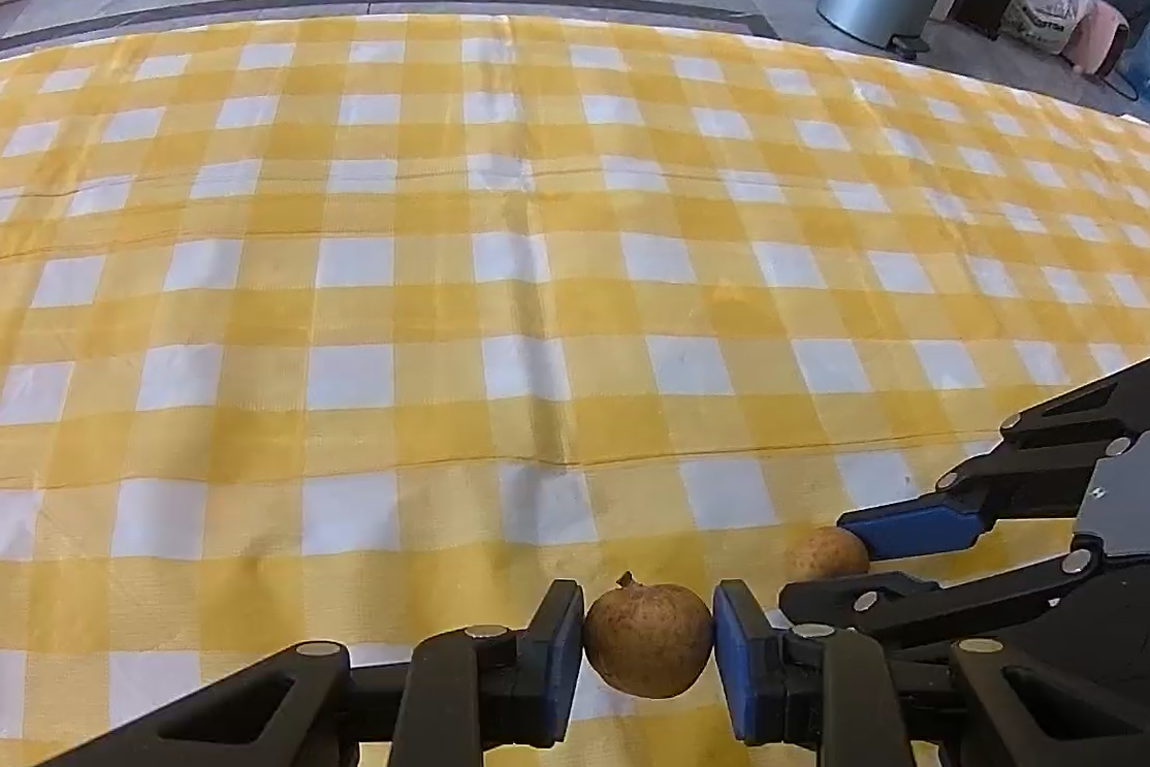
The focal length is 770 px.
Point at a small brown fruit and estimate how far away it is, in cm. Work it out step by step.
Pixel: (644, 633)
Opposite edges: (633, 695), (660, 585)
Apparent size = sqrt((660 - 633)^2 + (695 - 585)^2) = 113 px
Real size ≈ 2.2 cm
Depth = focal length * real size / apparent size = 770 * 2.2 / 113 = 15.0 cm
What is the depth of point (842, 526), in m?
0.241
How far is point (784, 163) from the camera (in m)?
0.389
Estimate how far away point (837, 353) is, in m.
0.314
